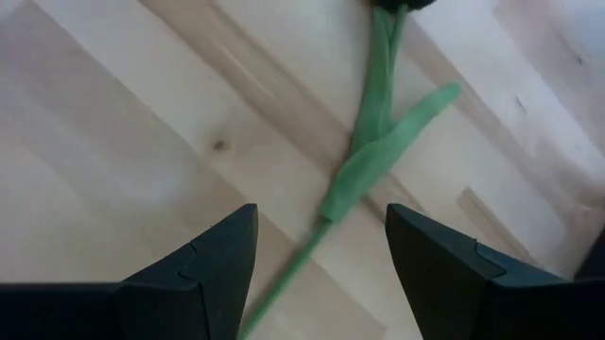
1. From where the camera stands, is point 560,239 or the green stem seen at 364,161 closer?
Going with the green stem seen at 364,161.
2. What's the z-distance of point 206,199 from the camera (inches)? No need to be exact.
About 6 in from the camera.
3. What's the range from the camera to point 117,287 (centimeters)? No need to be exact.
The depth is 3 cm.
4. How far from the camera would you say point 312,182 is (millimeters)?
Around 153 mm.
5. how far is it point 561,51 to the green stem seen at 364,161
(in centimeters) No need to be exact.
They're about 16 cm apart.
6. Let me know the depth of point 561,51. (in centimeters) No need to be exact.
Somewhere near 20 cm.
